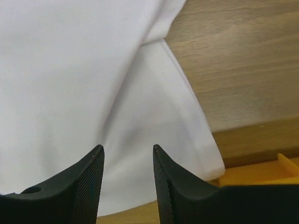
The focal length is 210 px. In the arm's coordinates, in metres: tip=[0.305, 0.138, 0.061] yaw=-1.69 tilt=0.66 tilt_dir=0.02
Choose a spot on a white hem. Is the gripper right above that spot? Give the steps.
White hem: pixel (140, 109)
Where the gripper would land: (134, 132)
Offset right in the picture: about 0.005 m
Offset up in the picture: about 0.022 m
Picture right, in the arm's axes = (cos(yaw), sin(yaw)) = (cos(-1.69), sin(-1.69)) = (-0.119, -0.993)
Picture up, in the arm's axes = (-sin(yaw), cos(yaw)) = (0.993, -0.119)
Move = offset right * picture right + offset up * picture up = 0.005 * (-0.119, -0.993) + 0.022 * (0.993, -0.119) = (0.021, -0.008) m
New position = tip + move = (0.305, 0.138) + (0.021, -0.008) = (0.326, 0.130) m
Distance to move = sqrt(0.021^2 + (-0.008)^2) = 0.022 m
Lined up (within 0.02 m)? 0.022 >= 0.02, so no
